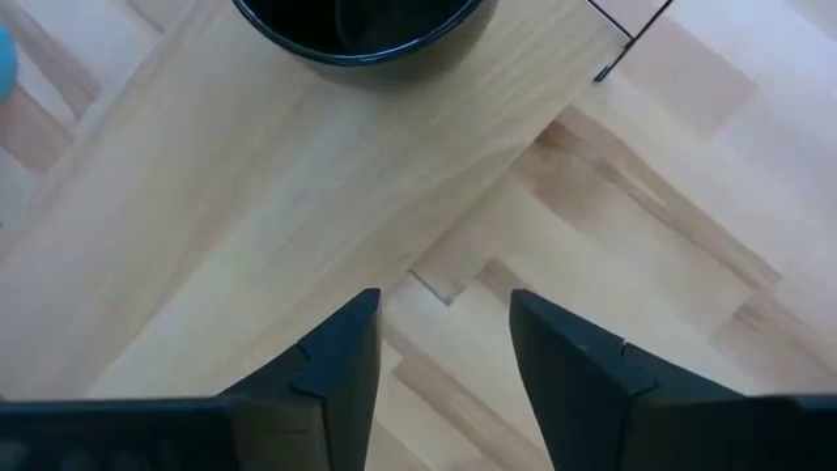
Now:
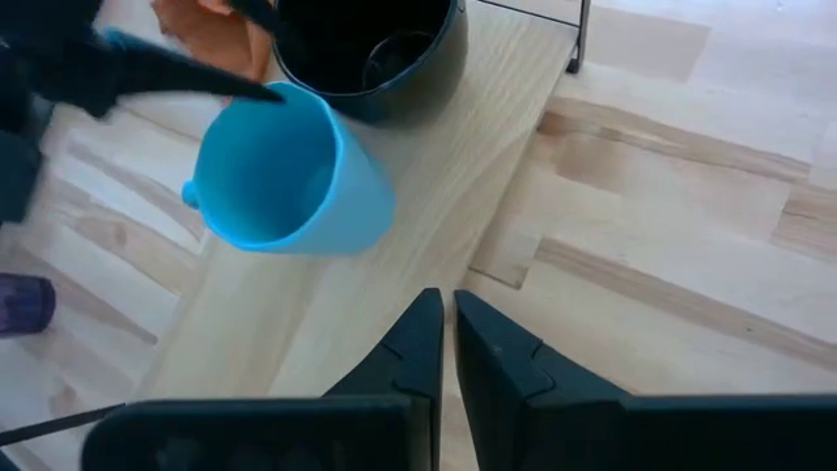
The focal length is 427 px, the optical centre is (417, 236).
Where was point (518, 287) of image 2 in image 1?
[448, 303]
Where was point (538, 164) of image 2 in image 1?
[517, 174]
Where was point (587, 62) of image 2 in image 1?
[617, 72]
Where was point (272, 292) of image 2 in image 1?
[159, 229]
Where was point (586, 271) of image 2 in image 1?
hidden
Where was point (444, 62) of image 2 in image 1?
[457, 41]
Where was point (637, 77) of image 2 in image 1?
[660, 114]
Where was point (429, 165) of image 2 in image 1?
[394, 141]
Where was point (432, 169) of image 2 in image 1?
[396, 148]
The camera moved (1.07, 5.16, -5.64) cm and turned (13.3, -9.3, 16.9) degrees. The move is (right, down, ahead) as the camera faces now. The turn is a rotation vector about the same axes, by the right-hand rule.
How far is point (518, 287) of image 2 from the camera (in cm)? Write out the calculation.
Same point in image 1: (448, 303)
Lens distortion: small
With the camera's turn undone = (448, 303) rotated by (-13.3, 9.3, -16.9) degrees = (558, 389)
Disparity in y = 389 - 287 = 102 px
Pixels from centre = 389 - 236 = 153 px
Depth = (focal length * move down - pixels from centre * move ahead) / disparity = (427 * 5.16 - 153 * (-5.64)) / 102 = (2203.32 - (-862.92)) / 102 = 3066.24 / 102 = 30.1 cm
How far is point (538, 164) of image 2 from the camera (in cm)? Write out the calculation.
Same point in image 1: (517, 174)
Lens distortion: small
With the camera's turn undone = (517, 174) rotated by (-13.3, 9.3, -16.9) degrees = (582, 234)
Disparity in y = 234 - 164 = 70 px
Pixels from centre = 234 - 236 = -2 px
Depth = (focal length * move down - pixels from centre * move ahead) / disparity = (427 * 5.16 - (-2) * (-5.64)) / 70 = (2203.32 - 11.28) / 70 = 2192.04 / 70 = 31.3 cm
